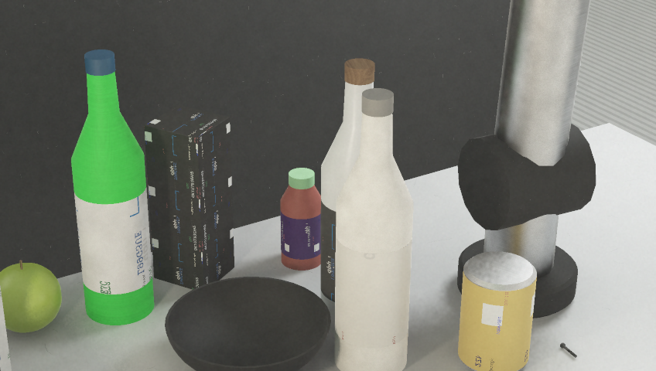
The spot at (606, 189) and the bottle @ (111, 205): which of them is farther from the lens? spot at (606, 189)
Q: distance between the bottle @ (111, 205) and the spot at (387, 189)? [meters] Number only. 0.30
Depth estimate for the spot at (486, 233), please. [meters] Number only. 1.37
